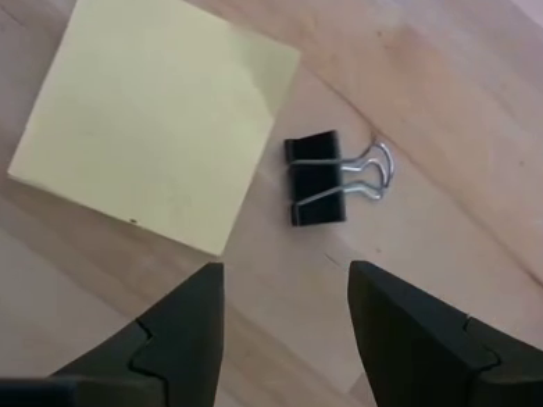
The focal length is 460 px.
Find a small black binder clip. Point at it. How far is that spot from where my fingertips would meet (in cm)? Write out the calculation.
Where the fingertips would meet: at (297, 287), depth: about 10.9 cm
Small black binder clip: at (318, 188), depth: about 16.3 cm
Ahead = object depth - fingertip depth = 16.3 - 10.9 = 5.4 cm
Right of the fingertips: about 1.3 cm
Down from the fingertips: about -2.6 cm
Distance = sqrt(ahead^2 + right^2 + down^2) = sqrt(5.4^2 + 1.3^2 + (-2.6)^2) = 6.1 cm
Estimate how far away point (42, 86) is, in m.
0.146
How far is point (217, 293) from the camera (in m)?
0.088
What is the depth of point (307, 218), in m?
0.164
